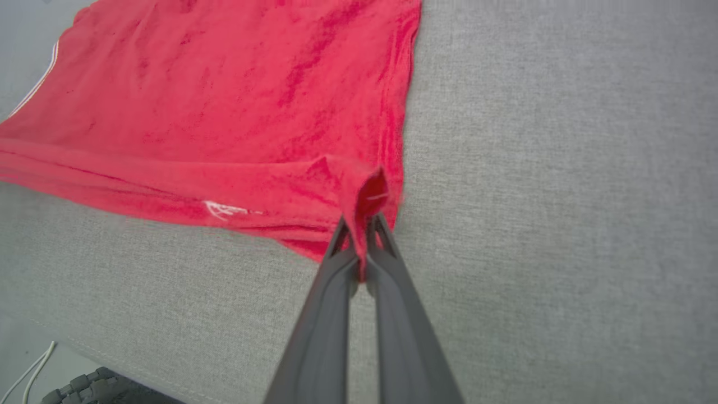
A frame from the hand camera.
**Question:** How far back from the lens is the spot at pixel <425, 122>?
**Answer:** I'd estimate 0.175 meters.

**Question:** How far back from the lens is the spot at pixel <596, 247>?
**Answer:** I'd estimate 0.137 meters.

**Question:** How far back from the lens is the spot at pixel <134, 49>?
**Answer:** I'd estimate 0.255 meters.

**Question:** How far back from the lens is the spot at pixel <544, 73>?
**Answer:** I'd estimate 0.172 meters.

**Question:** How far back from the lens is the spot at pixel <553, 277>?
**Answer:** I'd estimate 0.137 meters.

